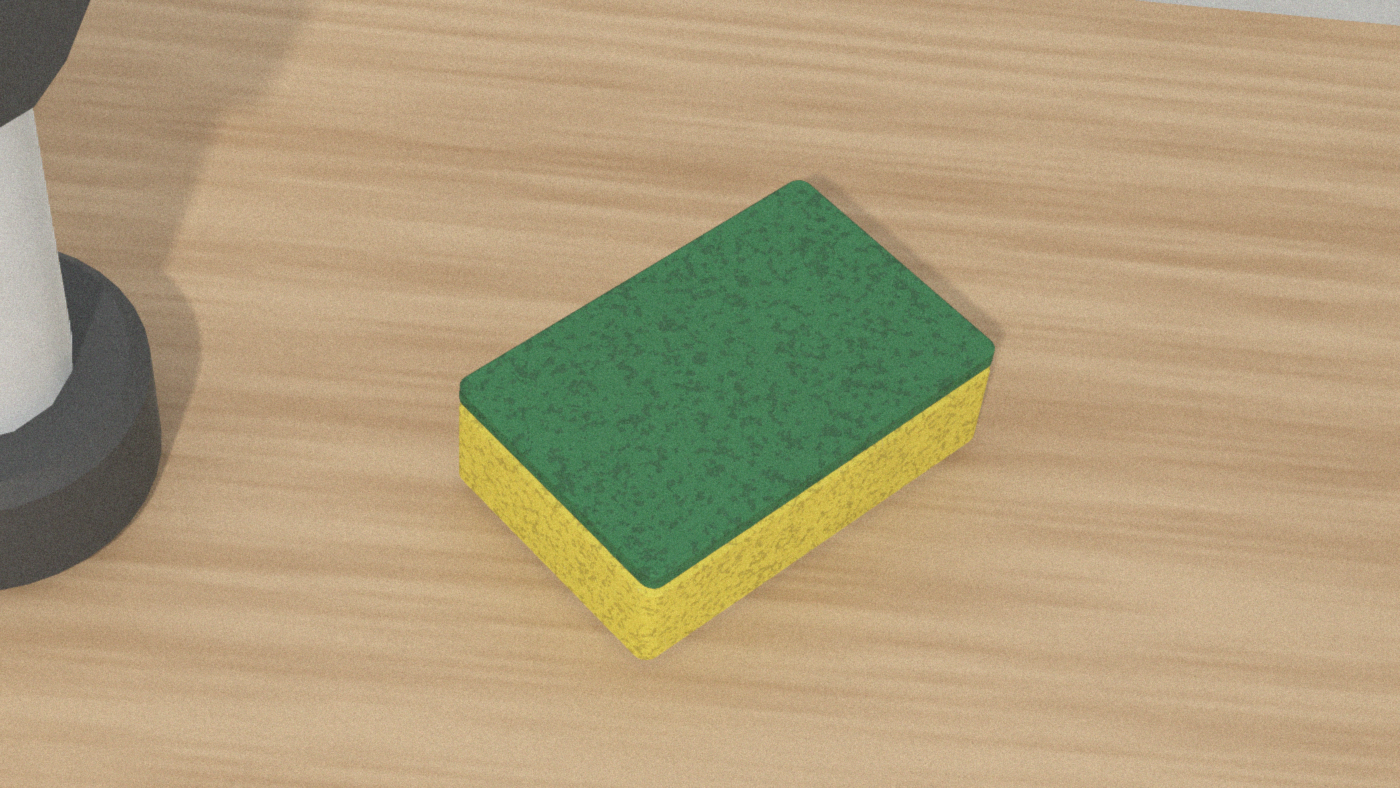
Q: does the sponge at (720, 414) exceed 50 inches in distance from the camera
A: No
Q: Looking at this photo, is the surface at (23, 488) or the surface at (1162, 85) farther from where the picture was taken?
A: surface at (1162, 85)
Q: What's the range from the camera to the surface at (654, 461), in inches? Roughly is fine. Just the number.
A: 22
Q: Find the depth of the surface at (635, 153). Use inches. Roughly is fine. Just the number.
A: 26
